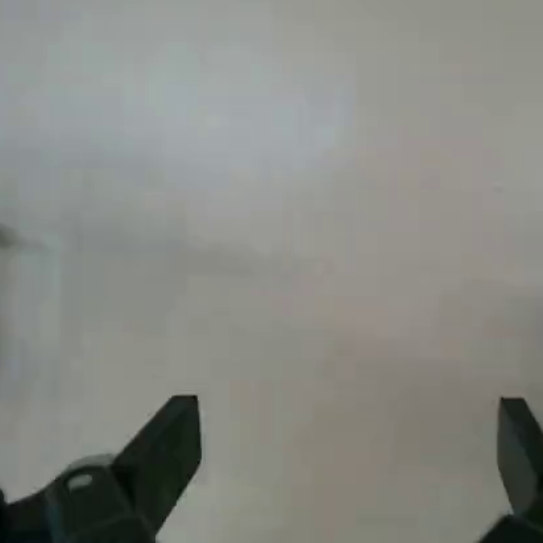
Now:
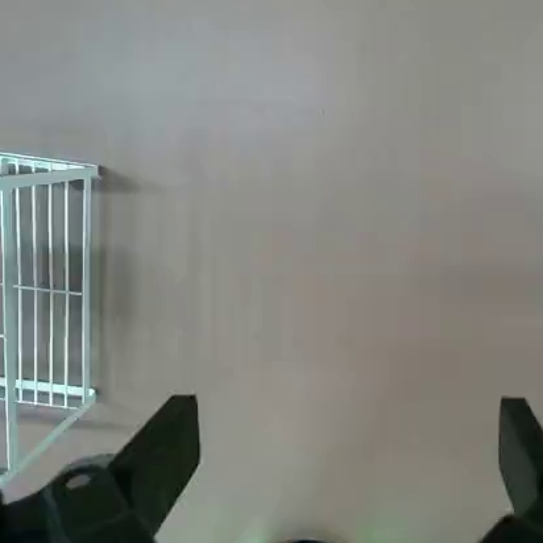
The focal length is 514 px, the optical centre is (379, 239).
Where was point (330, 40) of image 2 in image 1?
[247, 102]
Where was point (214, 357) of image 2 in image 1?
[80, 449]
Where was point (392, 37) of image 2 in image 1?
[318, 106]
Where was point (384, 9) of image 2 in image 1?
[312, 74]
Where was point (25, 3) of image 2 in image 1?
out of view
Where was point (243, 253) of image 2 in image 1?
[125, 334]
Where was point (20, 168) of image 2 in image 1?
out of view
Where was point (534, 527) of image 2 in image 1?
on the gripper
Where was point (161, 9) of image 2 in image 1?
[65, 48]
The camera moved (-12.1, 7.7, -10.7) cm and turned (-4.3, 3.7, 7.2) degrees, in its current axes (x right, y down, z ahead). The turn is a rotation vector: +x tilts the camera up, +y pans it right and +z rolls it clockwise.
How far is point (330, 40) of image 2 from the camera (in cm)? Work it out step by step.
In image 1: (247, 102)
Lens distortion: small
Without the rotation = (247, 102) rotated by (4.3, -3.7, -7.2) degrees = (188, 77)
Shift in x = 188 - 330 = -142 px
Pixels from centre = 188 - 379 = -191 px
Depth = (focal length · move right - pixels from centre · move ahead) / shift = (514 · (-12.1) - (-191) · (-10.7)) / (-142) = (-6219.4 - 2043.7) / (-142) = -8263.1 / (-142) = 58.2 cm
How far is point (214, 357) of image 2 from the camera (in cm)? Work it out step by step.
In image 1: (80, 449)
Lens distortion: small
Without the rotation = (80, 449) rotated by (4.3, -3.7, -7.2) degrees = (71, 450)
Shift in x = 71 - 214 = -143 px
Pixels from centre = 71 - 379 = -308 px
Depth = (focal length · move right - pixels from centre · move ahead) / shift = (514 · (-12.1) - (-308) · (-10.7)) / (-143) = (-6219.4 - 3295.6) / (-143) = -9515 / (-143) = 66.5 cm
